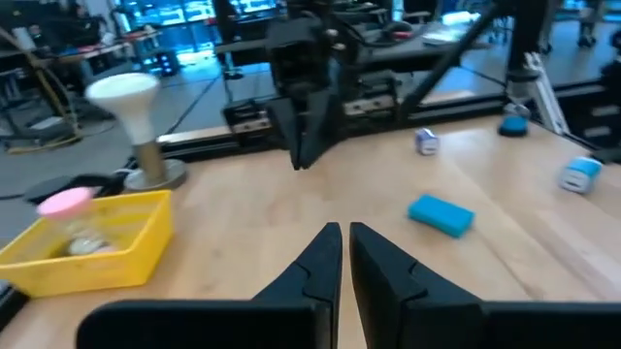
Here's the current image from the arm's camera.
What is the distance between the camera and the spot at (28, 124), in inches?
130.6 in
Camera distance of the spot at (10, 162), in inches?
116.2 in
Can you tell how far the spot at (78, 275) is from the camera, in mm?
314 mm
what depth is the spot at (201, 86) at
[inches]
164.9 in
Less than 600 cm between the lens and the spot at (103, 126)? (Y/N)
Y
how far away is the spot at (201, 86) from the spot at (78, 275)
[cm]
428.1 cm
